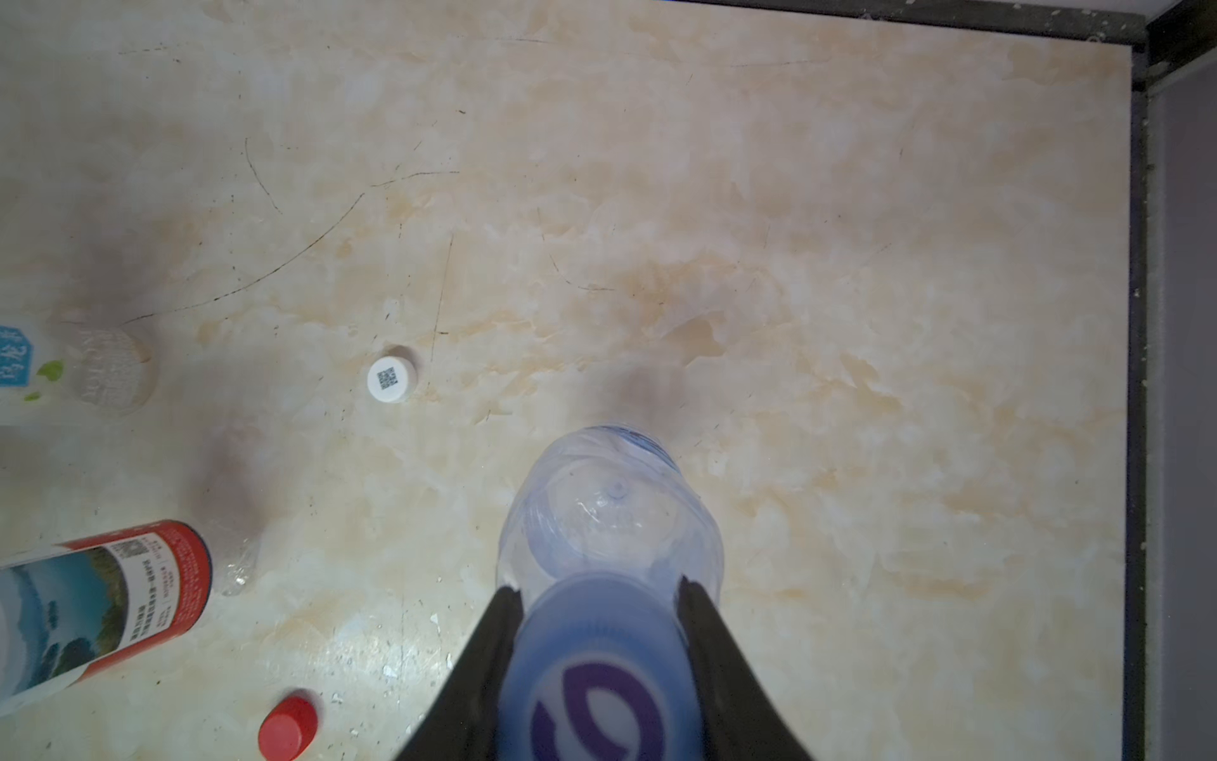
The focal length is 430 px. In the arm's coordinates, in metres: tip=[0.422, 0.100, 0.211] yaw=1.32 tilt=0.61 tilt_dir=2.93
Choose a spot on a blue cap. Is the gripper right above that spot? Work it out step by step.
Blue cap: pixel (598, 695)
Where the gripper would land: (596, 609)
Offset right in the picture: about 0.002 m
Offset up in the picture: about 0.001 m
Picture right, in the arm's axes = (cos(yaw), sin(yaw)) = (cos(1.32), sin(1.32)) = (0.248, 0.969)
Picture up, in the arm's axes = (-sin(yaw), cos(yaw)) = (-0.969, 0.248)
Move = offset right * picture right + offset up * picture up = 0.002 * (0.248, 0.969) + 0.001 * (-0.969, 0.248) = (0.000, 0.002) m
Target = tip + move = (0.422, 0.100) + (0.000, 0.002) = (0.422, 0.102) m
Distance to move = sqrt(0.000^2 + 0.002^2) = 0.002 m
Lined up (within 0.02 m)? 0.002 < 0.02, so yes
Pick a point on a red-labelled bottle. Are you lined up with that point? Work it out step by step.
Red-labelled bottle: pixel (103, 595)
Where the gripper would land: (596, 609)
Offset right in the picture: about -0.237 m
Offset up in the picture: about -0.037 m, after correcting for the viewing angle (in raw pixels, the point is above the landing spot)
Picture right, in the arm's axes = (cos(yaw), sin(yaw)) = (cos(1.32), sin(1.32)) = (0.248, 0.969)
Picture up, in the arm's axes = (-sin(yaw), cos(yaw)) = (-0.969, 0.248)
Move = offset right * picture right + offset up * picture up = -0.237 * (0.248, 0.969) + (-0.037) * (-0.969, 0.248) = (-0.023, -0.239) m
Target = tip + move = (0.422, 0.100) + (-0.023, -0.239) = (0.399, -0.139) m
Distance to move = sqrt((-0.023)^2 + (-0.239)^2) = 0.240 m
Lined up (within 0.02 m)? 0.240 >= 0.02, so no
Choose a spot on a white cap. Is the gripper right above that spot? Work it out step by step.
White cap: pixel (390, 373)
Where the gripper would land: (596, 609)
Offset right in the picture: about -0.144 m
Offset up in the picture: about 0.073 m
Picture right, in the arm's axes = (cos(yaw), sin(yaw)) = (cos(1.32), sin(1.32)) = (0.248, 0.969)
Picture up, in the arm's axes = (-sin(yaw), cos(yaw)) = (-0.969, 0.248)
Move = offset right * picture right + offset up * picture up = -0.144 * (0.248, 0.969) + 0.073 * (-0.969, 0.248) = (-0.106, -0.121) m
Target = tip + move = (0.422, 0.100) + (-0.106, -0.121) = (0.316, -0.021) m
Distance to move = sqrt((-0.106)^2 + (-0.121)^2) = 0.161 m
Lined up (within 0.02 m)? 0.161 >= 0.02, so no
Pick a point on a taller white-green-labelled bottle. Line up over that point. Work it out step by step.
Taller white-green-labelled bottle: pixel (103, 373)
Where the gripper would land: (596, 609)
Offset right in the picture: about -0.321 m
Offset up in the picture: about 0.069 m
Picture right, in the arm's axes = (cos(yaw), sin(yaw)) = (cos(1.32), sin(1.32)) = (0.248, 0.969)
Picture up, in the arm's axes = (-sin(yaw), cos(yaw)) = (-0.969, 0.248)
Move = offset right * picture right + offset up * picture up = -0.321 * (0.248, 0.969) + 0.069 * (-0.969, 0.248) = (-0.146, -0.294) m
Target = tip + move = (0.422, 0.100) + (-0.146, -0.294) = (0.276, -0.194) m
Distance to move = sqrt((-0.146)^2 + (-0.294)^2) = 0.328 m
Already lined up (within 0.02 m)? 0.328 >= 0.02, so no
